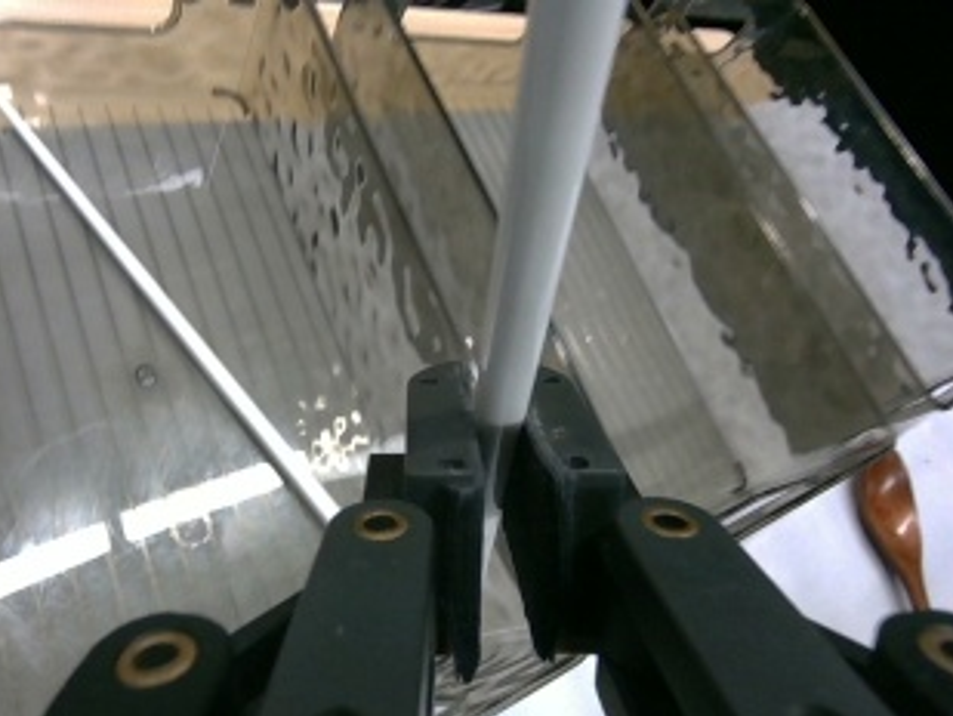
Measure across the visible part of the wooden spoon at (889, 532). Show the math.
True size ≈ 2.6 cm
Edges: (869, 537), (918, 527)
Apparent size = √((918 − 869)² + (537 − 527)²) = 50 px
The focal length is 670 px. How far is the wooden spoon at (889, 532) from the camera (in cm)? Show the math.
Depth = focal length × true size ÷ apparent size = 670 × 2.6 ÷ 50 = 34.8 cm
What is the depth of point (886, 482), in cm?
35.8
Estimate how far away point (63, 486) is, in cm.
20.4
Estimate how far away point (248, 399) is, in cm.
24.1
